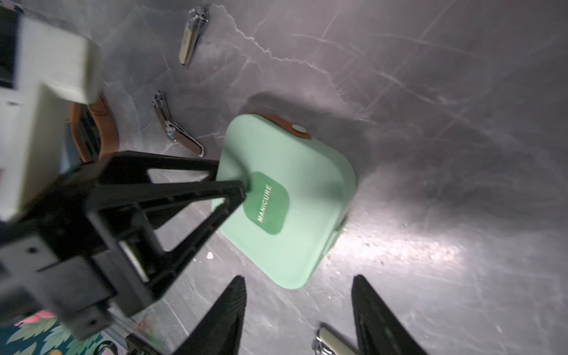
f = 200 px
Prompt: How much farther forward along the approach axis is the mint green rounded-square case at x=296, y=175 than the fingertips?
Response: 4.9cm

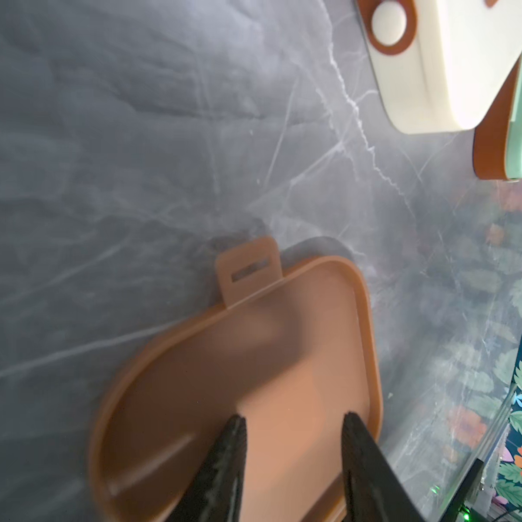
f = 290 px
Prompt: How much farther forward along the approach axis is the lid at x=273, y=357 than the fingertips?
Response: 1.7cm

